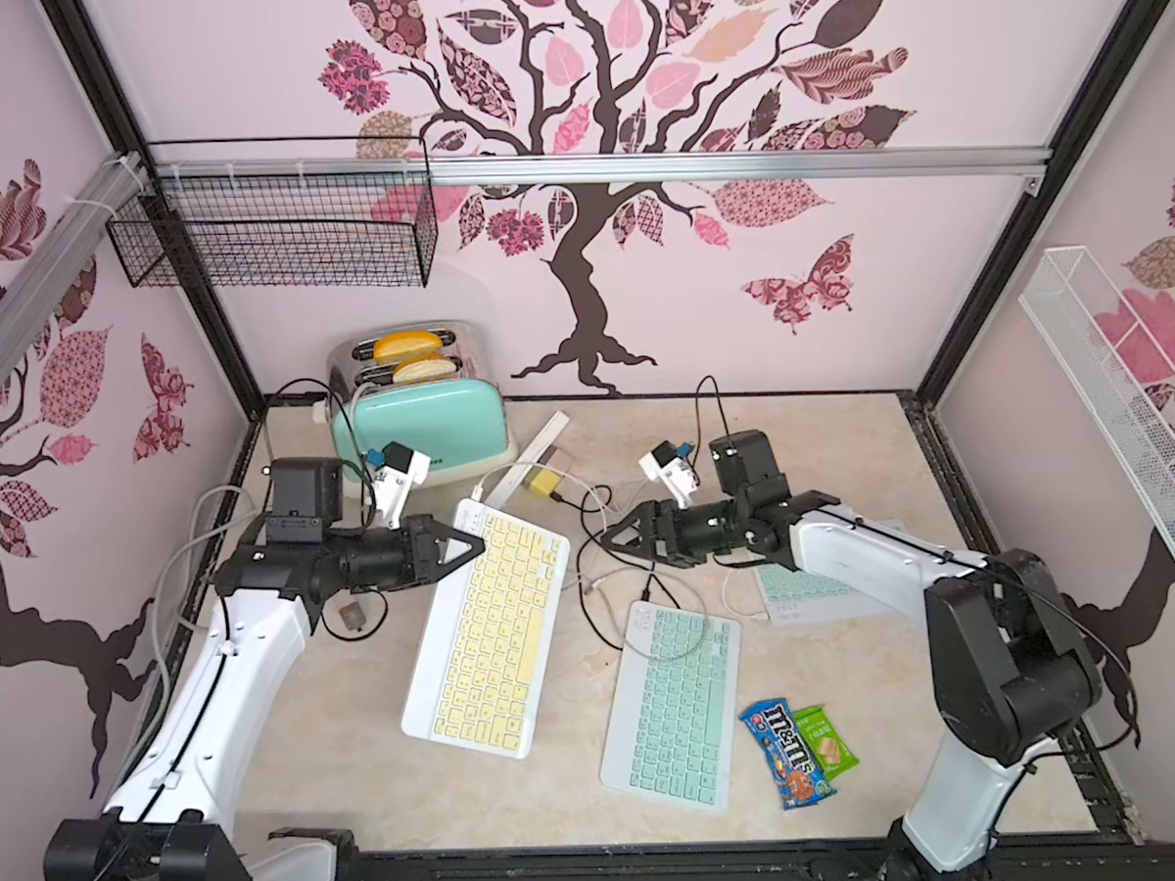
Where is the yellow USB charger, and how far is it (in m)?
(541, 481), 1.089 m
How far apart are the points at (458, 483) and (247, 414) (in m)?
0.432
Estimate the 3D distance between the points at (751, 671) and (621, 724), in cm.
18.8
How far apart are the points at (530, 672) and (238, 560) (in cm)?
33.4
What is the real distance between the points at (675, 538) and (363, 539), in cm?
33.8
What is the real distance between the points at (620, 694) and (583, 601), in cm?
14.1
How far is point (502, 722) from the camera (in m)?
0.739
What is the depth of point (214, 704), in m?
0.470
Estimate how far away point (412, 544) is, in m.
0.675
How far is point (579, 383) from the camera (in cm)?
125.7
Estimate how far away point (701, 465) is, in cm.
113.3
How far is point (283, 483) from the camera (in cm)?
62.2
